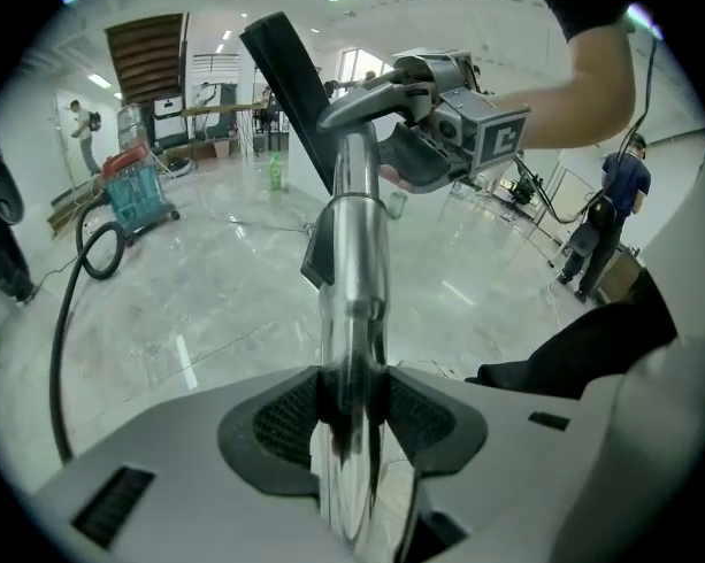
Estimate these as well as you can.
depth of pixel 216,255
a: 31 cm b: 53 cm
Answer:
b: 53 cm
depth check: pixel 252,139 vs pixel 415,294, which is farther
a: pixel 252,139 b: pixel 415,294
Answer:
a: pixel 252,139
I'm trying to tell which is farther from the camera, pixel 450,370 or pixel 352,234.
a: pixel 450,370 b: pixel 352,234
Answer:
a: pixel 450,370
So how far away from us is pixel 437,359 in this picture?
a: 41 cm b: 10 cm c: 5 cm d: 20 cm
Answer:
a: 41 cm
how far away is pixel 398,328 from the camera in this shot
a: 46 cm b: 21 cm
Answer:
a: 46 cm
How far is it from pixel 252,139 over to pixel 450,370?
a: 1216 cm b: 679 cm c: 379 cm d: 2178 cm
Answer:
c: 379 cm
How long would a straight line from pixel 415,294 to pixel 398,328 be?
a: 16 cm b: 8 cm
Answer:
a: 16 cm
